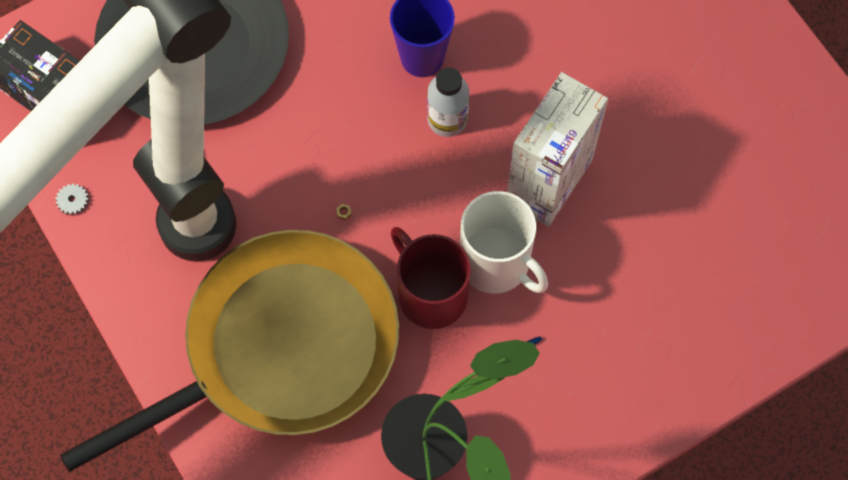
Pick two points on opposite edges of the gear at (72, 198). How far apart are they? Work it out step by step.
Physical size ≈ 3.8 cm
Opposite edges: (61, 210), (83, 188)
Size in pixels = √((83 - 61)² + (210 - 188)²) = 31 px
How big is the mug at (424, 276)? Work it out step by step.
Physical size ≈ 8.5 cm
Opposite edges: (398, 280), (469, 271)
Size in pixels = √((469 - 398)² + (280 - 271)²) = 72 px
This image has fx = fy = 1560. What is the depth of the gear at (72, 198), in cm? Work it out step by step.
Distance from the camera = focal length · physical size / size in pixels = 1560 · 3.8 / 31 = 191.2 cm
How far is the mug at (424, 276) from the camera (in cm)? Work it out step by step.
Distance from the camera = focal length · physical size / size in pixels = 1560 · 8.5 / 72 = 184.2 cm
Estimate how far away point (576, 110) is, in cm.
169.6
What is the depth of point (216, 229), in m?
1.799
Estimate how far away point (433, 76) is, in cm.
190.5
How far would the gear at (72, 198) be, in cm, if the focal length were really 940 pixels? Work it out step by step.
Distance from the camera = focal length · physical size / size in pixels = 940 · 3.8 / 31 = 115.2 cm
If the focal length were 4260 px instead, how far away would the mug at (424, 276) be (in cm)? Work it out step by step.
Distance from the camera = focal length · physical size / size in pixels = 4260 · 8.5 / 72 = 502.9 cm
